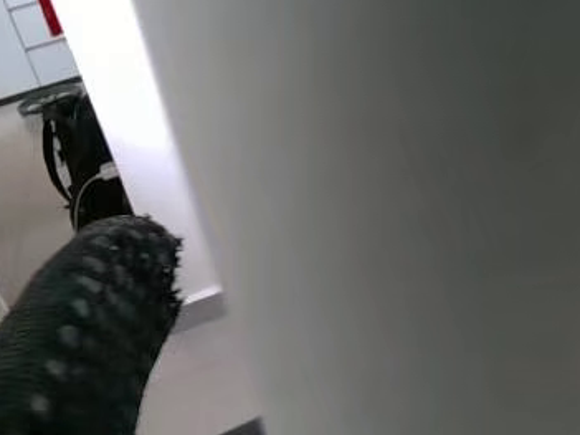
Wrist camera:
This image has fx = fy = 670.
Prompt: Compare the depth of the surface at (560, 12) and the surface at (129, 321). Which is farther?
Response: the surface at (129, 321)

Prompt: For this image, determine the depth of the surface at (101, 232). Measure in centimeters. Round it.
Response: 9 cm

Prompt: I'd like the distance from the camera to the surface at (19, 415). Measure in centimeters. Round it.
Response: 7 cm

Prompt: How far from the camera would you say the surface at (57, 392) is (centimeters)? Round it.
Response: 7 cm

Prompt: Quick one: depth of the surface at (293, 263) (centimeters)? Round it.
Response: 6 cm

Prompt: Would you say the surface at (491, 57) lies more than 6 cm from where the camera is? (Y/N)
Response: N

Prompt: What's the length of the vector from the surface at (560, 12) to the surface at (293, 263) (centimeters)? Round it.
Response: 3 cm

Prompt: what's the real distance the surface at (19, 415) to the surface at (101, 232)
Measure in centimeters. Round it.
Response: 3 cm

